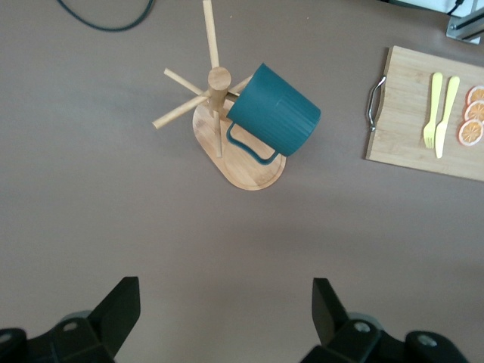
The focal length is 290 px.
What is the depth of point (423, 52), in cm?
62.3
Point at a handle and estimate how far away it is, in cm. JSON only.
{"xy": [383, 79], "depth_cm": 60.9}
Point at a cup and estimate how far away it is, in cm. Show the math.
Position in the image: (269, 109)
Edges: (239, 97), (303, 142)
Span in pixels = sqrt((303 - 239)^2 + (142 - 97)^2) = 78 px
Physical span: about 9.4 cm
Depth = focal length * physical span / span in pixels = 290 * 9.4 / 78 = 34.9 cm
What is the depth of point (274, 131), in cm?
34.9
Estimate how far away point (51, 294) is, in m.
0.593
